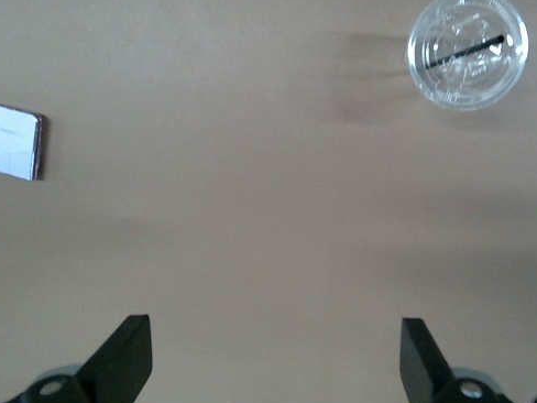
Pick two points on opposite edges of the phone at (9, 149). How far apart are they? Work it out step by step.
Actual size ≈ 8.8 cm
Endpoints: (6, 174), (15, 108)
Apparent size = √((15 − 6)² + (174 − 108)²) = 67 px
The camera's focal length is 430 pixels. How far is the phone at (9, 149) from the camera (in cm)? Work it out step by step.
Depth = focal length × actual size / apparent size = 430 × 8.8 / 67 = 56.5 cm
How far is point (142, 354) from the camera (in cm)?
14.5
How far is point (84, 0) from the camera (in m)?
0.52
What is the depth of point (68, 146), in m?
0.55
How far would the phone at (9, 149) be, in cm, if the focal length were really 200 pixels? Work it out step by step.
Depth = focal length × actual size / apparent size = 200 × 8.8 / 67 = 26.3 cm
